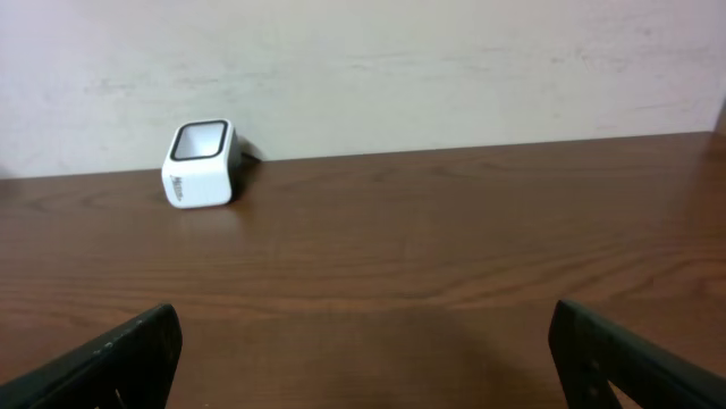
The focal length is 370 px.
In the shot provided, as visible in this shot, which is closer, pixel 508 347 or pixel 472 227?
pixel 508 347

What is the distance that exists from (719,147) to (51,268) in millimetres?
933

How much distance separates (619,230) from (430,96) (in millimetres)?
318

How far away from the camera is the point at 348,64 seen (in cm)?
55.5

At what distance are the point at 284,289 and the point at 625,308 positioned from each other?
0.302 m

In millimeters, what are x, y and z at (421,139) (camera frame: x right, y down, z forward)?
(103, -106, 615)

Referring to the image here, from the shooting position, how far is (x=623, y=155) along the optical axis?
0.558m

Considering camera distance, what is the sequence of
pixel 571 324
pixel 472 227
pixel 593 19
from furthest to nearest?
pixel 593 19
pixel 472 227
pixel 571 324

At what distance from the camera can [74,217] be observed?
513 mm

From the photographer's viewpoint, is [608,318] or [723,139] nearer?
[608,318]

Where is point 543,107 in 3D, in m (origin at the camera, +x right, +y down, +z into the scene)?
(0.297, -0.153, 0.589)

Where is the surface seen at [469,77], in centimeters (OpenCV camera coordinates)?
(16.8, -19.2, 56.5)

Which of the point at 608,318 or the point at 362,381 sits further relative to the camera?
the point at 608,318

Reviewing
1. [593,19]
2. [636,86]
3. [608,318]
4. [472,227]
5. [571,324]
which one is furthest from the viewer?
[636,86]

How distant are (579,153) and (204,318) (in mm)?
570

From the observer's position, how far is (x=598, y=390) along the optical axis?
0.270ft

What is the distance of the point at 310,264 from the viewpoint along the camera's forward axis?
387mm

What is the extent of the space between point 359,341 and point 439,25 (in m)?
0.449

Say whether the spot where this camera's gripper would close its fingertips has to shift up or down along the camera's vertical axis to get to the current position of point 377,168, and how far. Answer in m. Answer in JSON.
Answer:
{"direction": "up", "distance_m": 0.088}

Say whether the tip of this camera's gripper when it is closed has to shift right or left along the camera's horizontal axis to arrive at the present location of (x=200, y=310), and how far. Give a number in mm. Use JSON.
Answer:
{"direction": "left", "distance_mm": 148}

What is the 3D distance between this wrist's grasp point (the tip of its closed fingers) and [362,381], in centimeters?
19.7

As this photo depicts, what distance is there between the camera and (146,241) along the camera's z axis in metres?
0.447

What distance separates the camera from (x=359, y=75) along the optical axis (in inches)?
22.19

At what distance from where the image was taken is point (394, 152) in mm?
620

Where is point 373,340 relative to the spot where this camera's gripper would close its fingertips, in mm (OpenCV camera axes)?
(12, 76, 203)

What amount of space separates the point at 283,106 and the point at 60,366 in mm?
556

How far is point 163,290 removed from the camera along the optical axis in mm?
369
